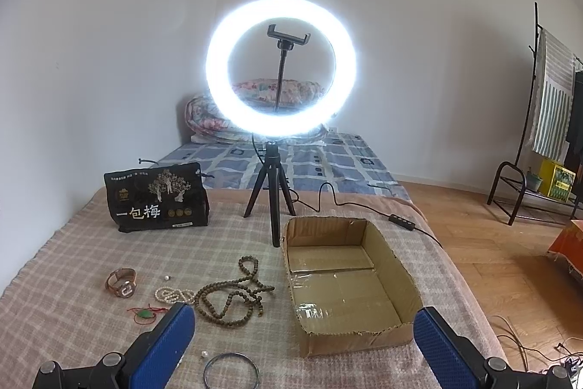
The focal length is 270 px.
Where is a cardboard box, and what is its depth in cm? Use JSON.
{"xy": [355, 298], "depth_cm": 40.0}
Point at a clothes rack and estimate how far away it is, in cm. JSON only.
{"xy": [525, 191], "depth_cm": 133.9}
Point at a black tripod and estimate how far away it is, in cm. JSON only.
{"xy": [272, 168], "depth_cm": 51.0}
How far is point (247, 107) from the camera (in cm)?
43.0
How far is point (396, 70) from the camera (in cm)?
145.9
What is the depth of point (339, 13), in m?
1.281
